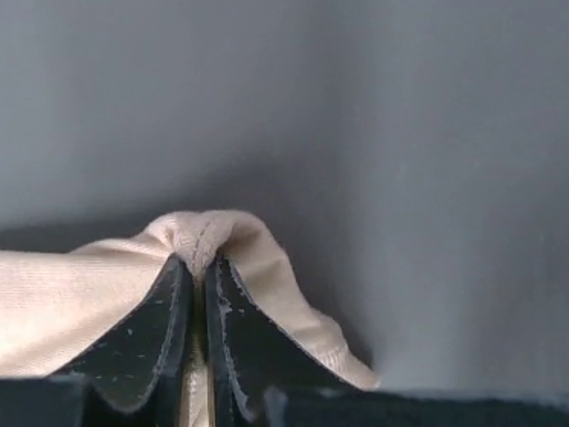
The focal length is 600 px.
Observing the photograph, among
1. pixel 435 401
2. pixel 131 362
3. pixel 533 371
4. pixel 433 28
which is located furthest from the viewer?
pixel 533 371

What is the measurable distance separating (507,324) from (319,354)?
50 mm

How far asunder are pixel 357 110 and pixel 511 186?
0.140 feet

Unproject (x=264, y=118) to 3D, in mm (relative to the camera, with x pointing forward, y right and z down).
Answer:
(159, -6, -26)

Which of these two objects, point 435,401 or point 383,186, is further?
point 383,186

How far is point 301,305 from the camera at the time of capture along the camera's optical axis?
16.6cm

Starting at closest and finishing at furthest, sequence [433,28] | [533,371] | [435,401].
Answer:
[435,401], [433,28], [533,371]

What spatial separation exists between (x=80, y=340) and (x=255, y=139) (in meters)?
0.084

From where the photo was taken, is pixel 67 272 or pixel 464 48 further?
pixel 67 272

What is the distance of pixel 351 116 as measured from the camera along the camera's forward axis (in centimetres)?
15.6

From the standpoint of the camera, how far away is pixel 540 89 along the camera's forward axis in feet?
0.486

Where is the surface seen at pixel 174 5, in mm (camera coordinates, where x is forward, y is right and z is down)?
(153, -29, -55)

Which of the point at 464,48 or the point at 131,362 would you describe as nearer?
the point at 131,362

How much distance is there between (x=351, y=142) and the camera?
15.8 cm

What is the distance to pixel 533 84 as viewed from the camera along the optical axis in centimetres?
14.8

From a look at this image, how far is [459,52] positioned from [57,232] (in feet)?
0.410

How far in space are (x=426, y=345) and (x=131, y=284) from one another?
85 millimetres

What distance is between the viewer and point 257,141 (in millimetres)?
162

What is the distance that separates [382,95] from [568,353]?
0.276 ft

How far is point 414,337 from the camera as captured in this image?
0.172 metres

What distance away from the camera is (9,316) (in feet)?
0.598

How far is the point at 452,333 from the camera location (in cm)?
17.0

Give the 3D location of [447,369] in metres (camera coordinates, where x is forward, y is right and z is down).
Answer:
(0.174, 0.045, 0.043)
